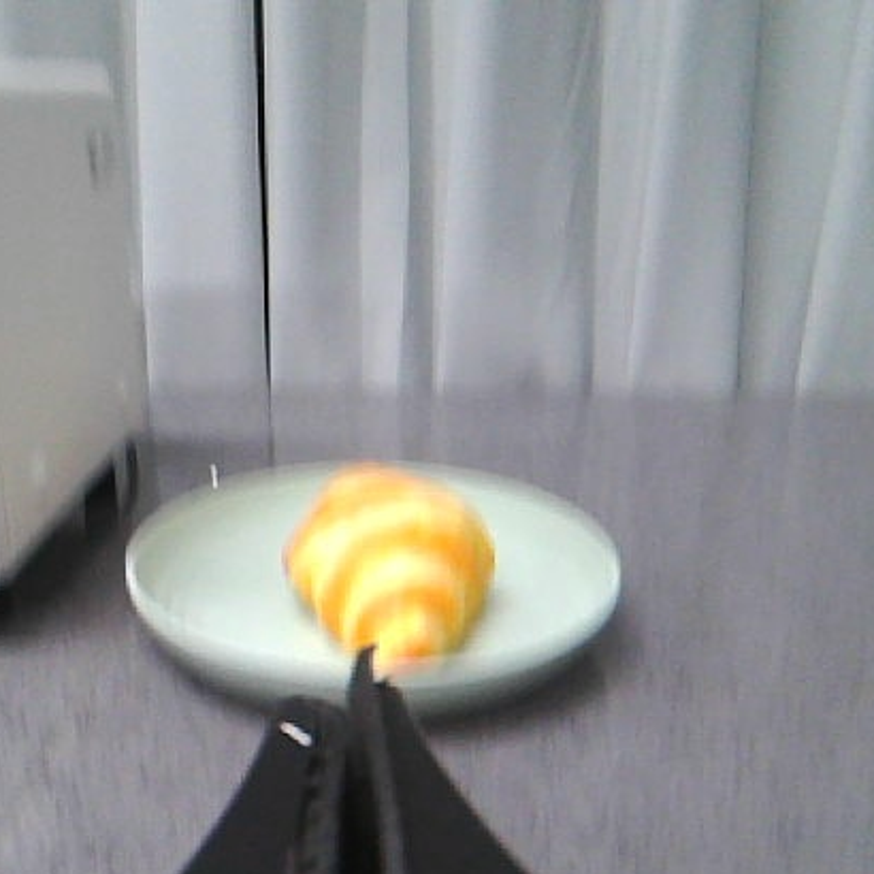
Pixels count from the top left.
- Nudging the pale green plate located at 212,591 so it sits nearer the image's vertical centre line means moving it which way, left or right?
(A) right (B) left
- A
- Suppose the picture is rotated 270 degrees counterclockwise. Is the pale green plate located at 212,591 then in the top or bottom half?
(A) bottom (B) top
- B
